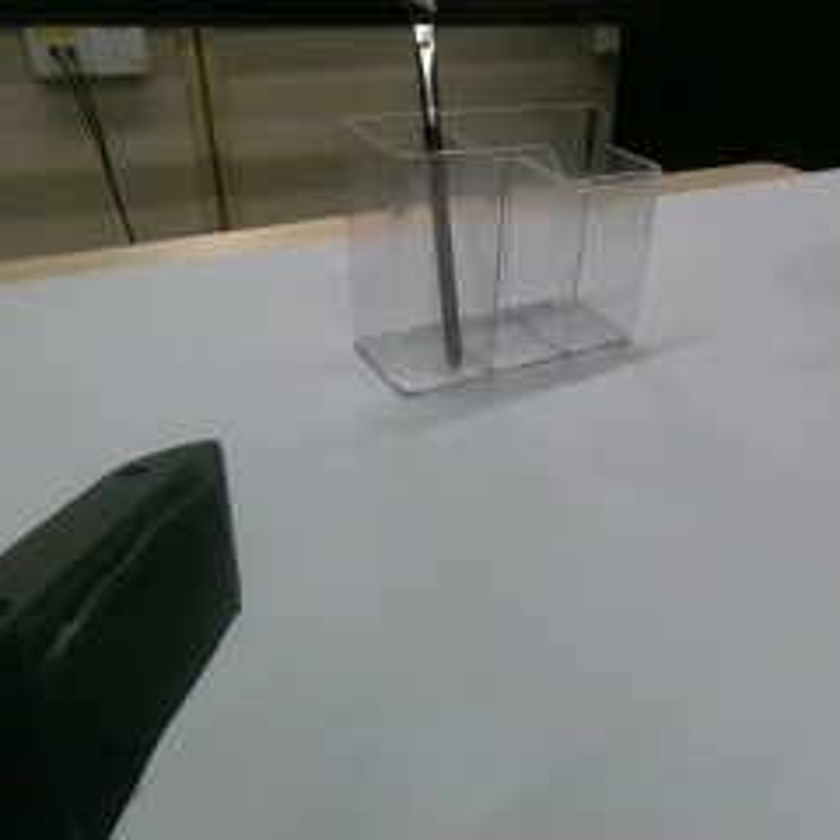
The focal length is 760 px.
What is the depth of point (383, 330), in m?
0.318
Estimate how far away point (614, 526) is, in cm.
26.1
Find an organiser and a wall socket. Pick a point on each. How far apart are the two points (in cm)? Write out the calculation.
Organiser: at (551, 194), depth ≈ 30.4 cm
Wall socket: at (106, 47), depth ≈ 122.1 cm
Offset in the image plane ≈ 84.3 cm
Depth offset = 122.1 - 30.4 = 91.7 cm
Total distance = √(offset in the image plane² + depth offset²) = √(84.3² + 91.7²) = 124.6 cm
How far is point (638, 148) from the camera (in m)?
1.503
